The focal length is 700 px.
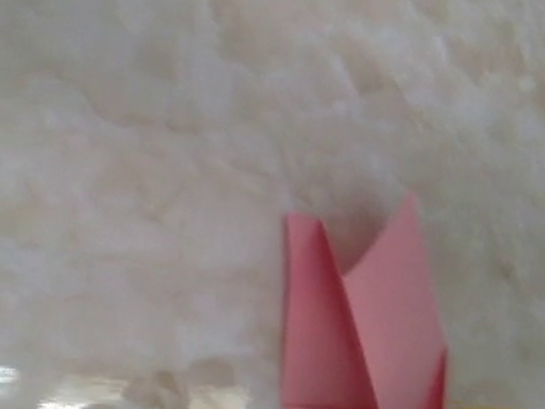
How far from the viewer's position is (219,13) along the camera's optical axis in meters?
0.34

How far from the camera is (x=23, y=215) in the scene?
0.878 feet

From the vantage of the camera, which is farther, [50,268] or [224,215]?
[224,215]

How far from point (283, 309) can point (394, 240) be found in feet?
0.25

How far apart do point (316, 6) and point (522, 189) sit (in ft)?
0.60

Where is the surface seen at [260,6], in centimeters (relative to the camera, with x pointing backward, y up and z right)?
(-35.6, 10.2, -0.7)

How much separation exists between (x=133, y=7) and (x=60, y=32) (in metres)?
0.04

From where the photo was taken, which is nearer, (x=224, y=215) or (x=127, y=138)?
(x=127, y=138)

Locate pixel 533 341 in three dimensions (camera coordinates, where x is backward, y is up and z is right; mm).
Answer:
(-440, -81, 153)

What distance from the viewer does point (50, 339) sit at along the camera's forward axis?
26.7cm

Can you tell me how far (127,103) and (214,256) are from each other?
0.261ft

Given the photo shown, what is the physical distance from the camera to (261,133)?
0.34 meters

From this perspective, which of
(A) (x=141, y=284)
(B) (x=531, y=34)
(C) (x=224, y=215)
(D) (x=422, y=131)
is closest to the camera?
(A) (x=141, y=284)

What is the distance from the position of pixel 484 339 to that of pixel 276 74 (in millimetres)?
193

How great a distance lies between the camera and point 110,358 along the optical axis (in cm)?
28.1

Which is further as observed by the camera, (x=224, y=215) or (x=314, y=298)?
(x=314, y=298)

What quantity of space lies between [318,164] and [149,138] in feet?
0.32

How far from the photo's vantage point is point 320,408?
0.34 m

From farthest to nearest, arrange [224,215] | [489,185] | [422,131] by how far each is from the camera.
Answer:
[489,185] > [422,131] > [224,215]

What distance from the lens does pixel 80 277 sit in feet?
0.91

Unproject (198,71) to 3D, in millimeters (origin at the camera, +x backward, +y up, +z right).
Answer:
(-328, 63, -36)

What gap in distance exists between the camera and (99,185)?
28.9 cm

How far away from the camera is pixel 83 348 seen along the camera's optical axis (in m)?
0.28
